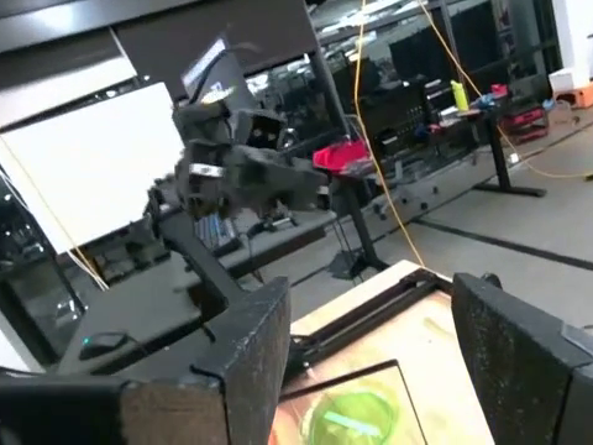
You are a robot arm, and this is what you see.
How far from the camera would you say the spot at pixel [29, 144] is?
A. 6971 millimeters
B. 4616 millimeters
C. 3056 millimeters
C

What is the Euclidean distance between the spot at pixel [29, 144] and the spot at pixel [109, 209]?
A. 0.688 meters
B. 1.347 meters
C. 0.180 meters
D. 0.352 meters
A

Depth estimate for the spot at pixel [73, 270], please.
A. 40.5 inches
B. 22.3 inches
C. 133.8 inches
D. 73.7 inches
C

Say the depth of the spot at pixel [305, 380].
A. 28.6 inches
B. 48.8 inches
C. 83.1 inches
A

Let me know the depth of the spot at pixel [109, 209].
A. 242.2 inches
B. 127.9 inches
B

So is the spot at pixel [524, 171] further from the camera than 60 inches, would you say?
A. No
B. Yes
B

